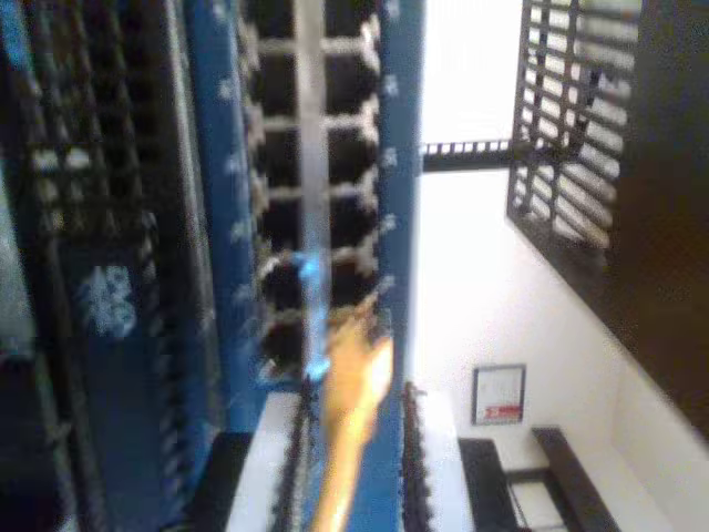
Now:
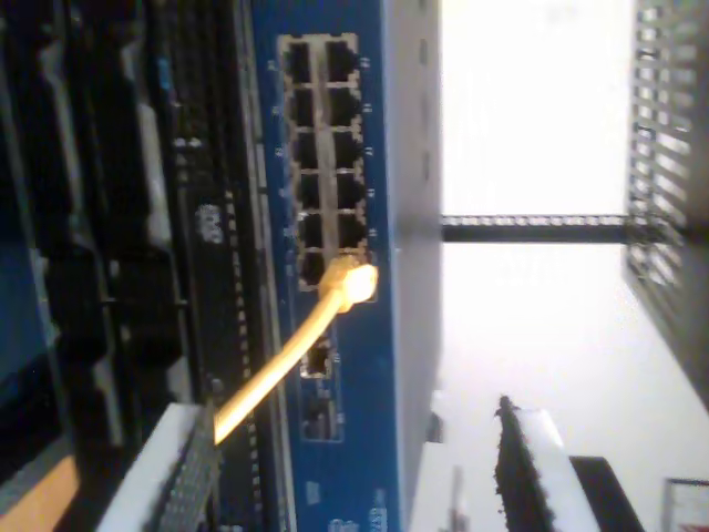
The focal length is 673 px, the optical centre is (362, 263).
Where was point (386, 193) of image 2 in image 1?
[413, 222]
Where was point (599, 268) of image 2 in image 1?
hidden
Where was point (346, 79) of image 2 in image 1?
[356, 36]
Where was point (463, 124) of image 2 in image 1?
hidden
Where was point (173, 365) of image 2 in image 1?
[58, 526]
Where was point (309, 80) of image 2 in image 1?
[290, 34]
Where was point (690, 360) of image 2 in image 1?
[623, 327]
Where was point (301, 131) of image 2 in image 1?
[272, 126]
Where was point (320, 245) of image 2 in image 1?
[302, 307]
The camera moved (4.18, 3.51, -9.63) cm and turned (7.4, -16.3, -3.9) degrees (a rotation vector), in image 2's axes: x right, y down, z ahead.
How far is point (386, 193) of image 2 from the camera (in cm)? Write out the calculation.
In image 1: (413, 222)
Lens distortion: small
Without the rotation = (413, 222) rotated by (-7.4, 16.3, 3.9) degrees = (616, 320)
Shift in x = 616 - 386 = 230 px
Pixels from centre = 616 - 362 = 254 px
Depth = (focal length * move right - pixels from centre * move ahead) / shift = (673 * 4.18 - 254 * (-9.63)) / 230 = (2813.14 - (-2446.02)) / 230 = 5259.16 / 230 = 22.9 cm
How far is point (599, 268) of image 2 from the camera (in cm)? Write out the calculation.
In image 1: hidden, so can't triangulate
Depth by eye ≈ 262.4 cm
